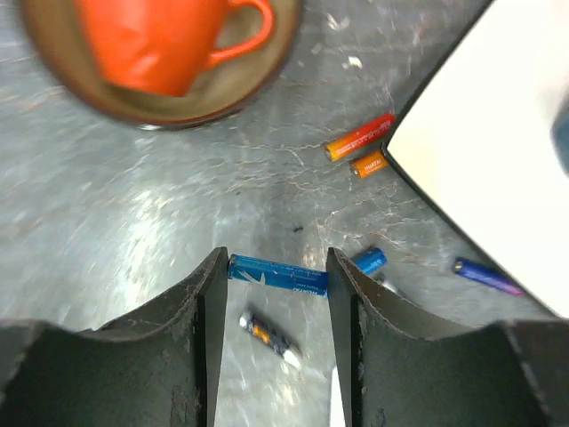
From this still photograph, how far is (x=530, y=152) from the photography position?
20.6cm

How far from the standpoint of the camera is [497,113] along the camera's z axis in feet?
0.658

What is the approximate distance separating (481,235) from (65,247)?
0.234 m

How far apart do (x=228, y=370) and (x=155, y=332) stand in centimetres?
15.1

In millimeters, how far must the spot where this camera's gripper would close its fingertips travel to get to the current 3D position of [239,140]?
80

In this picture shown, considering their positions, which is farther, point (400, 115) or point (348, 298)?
point (400, 115)

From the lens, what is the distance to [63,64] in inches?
5.30

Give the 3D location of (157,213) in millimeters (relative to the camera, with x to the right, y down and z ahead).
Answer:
(-70, -1, 194)

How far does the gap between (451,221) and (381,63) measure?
100 mm

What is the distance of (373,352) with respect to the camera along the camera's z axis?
7.6cm

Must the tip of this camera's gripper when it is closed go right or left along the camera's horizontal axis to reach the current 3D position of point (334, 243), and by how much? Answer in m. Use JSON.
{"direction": "right", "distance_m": 0.033}

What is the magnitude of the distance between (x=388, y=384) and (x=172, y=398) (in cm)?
4.3

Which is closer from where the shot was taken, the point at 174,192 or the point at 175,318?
the point at 175,318

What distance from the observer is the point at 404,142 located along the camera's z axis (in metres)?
0.182

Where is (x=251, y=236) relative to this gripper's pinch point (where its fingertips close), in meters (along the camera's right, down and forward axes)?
(-0.016, -0.006, 0.051)

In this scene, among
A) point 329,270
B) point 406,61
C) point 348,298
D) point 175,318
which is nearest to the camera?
point 175,318

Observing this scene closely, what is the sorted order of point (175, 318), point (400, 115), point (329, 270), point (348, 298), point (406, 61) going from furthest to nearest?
point (406, 61), point (400, 115), point (329, 270), point (348, 298), point (175, 318)

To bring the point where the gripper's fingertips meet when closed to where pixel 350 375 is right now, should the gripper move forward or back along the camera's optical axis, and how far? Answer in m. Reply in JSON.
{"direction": "back", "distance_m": 0.050}

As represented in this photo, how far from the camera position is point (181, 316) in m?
0.081

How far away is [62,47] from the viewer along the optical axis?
5.48 inches

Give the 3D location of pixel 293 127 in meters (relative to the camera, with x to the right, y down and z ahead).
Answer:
(0.006, -0.050, 0.200)

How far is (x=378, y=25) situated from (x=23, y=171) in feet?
0.707

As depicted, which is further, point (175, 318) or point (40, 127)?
point (40, 127)

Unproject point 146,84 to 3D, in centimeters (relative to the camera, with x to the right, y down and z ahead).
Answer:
(-5.7, -5.4, 14.4)

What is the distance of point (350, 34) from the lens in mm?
200

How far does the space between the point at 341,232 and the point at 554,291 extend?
0.431 feet

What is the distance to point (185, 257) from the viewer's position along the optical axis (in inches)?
7.75
